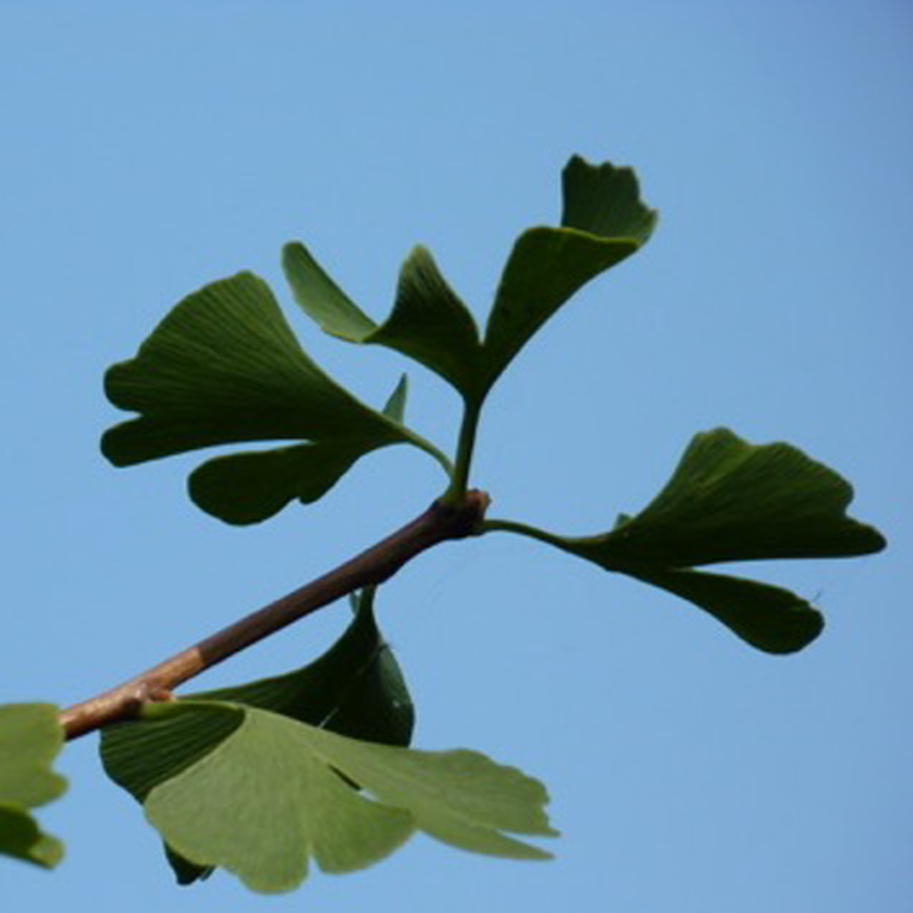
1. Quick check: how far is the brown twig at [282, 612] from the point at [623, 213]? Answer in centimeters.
about 9.7 centimeters
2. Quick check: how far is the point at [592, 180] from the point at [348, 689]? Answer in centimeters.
about 11.9 centimeters
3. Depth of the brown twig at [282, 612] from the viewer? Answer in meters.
about 0.499 meters
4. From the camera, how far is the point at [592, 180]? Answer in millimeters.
about 520 millimeters
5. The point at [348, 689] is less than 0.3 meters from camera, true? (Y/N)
N
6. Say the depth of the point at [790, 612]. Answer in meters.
about 0.538 meters
